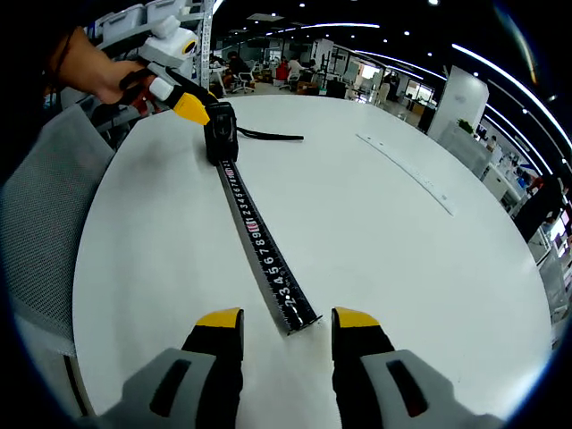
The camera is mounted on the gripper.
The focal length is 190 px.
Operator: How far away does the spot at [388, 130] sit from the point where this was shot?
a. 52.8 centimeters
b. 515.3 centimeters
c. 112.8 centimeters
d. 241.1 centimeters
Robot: a.
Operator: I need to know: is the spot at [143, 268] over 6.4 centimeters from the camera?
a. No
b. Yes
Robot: b.
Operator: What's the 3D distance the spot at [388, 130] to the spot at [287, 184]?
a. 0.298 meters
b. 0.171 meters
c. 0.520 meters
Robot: c.
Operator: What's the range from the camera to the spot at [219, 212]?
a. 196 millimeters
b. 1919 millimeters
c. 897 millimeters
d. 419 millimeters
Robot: a.
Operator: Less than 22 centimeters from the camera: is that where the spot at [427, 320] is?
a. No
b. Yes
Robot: b.
